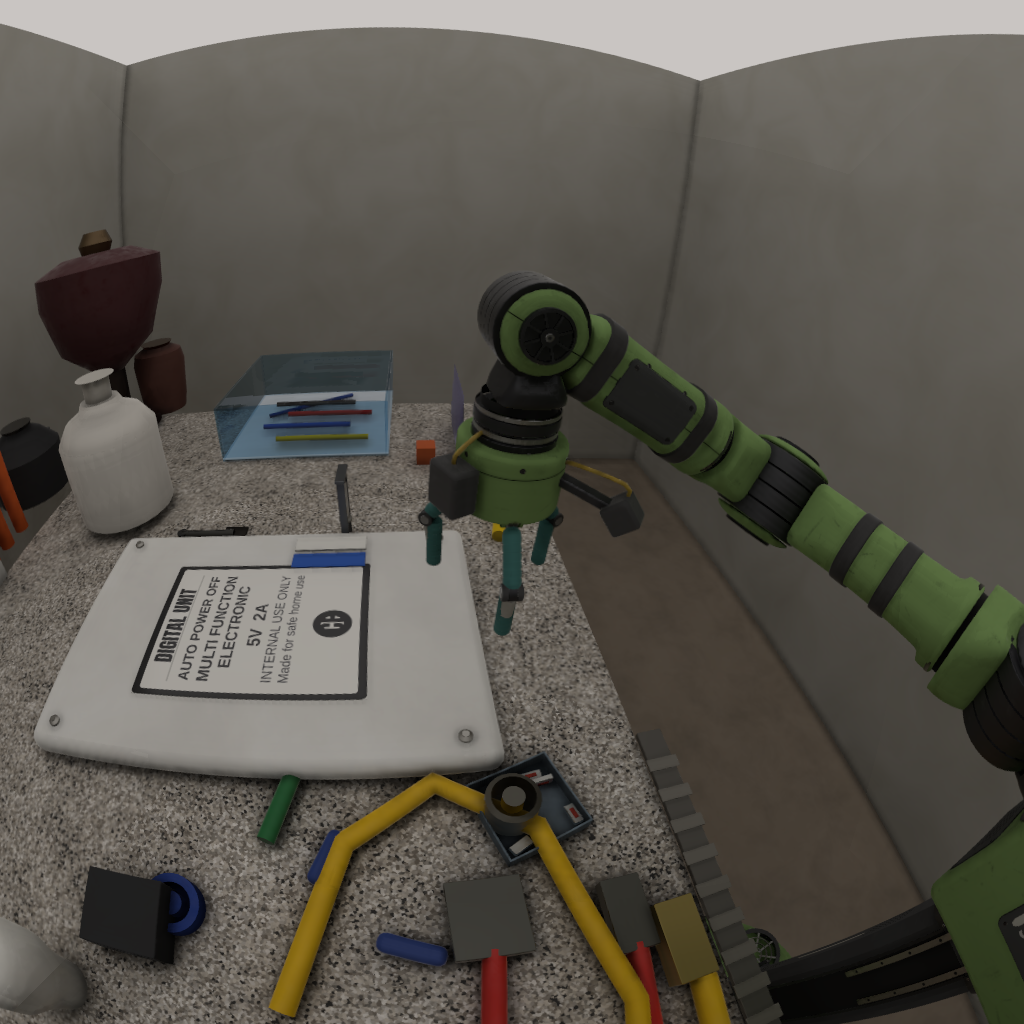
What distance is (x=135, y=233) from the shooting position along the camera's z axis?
1.780 metres

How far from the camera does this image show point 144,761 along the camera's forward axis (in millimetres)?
493

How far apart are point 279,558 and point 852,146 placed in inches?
84.76

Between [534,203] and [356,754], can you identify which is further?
[534,203]

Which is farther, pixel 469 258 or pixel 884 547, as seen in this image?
pixel 469 258

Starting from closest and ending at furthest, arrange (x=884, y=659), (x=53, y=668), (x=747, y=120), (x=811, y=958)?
1. (x=811, y=958)
2. (x=53, y=668)
3. (x=884, y=659)
4. (x=747, y=120)

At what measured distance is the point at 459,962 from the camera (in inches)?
15.16

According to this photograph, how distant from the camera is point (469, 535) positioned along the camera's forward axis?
106.2cm

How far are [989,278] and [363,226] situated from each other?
99.11 inches

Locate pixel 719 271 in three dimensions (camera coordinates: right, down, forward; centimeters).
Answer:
(100.2, -116.1, 207.7)

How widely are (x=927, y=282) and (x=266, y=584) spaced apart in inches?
73.70

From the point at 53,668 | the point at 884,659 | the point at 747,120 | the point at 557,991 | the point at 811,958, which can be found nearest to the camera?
the point at 557,991

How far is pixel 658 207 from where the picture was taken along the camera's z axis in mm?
2274

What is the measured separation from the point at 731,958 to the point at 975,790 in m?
1.180

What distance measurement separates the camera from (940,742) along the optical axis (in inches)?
38.92

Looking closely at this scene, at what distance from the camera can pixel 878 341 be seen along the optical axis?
1.254 metres

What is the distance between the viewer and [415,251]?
222.2 cm

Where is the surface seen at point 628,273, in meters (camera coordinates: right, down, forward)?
(0.638, -1.306, 2.472)

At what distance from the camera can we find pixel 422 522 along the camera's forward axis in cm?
42.1

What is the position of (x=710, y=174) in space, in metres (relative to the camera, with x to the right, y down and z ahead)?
(1.006, -1.710, 1.989)

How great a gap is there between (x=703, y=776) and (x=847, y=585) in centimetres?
131.9

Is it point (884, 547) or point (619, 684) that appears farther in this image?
point (619, 684)

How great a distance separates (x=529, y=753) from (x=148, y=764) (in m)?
0.544
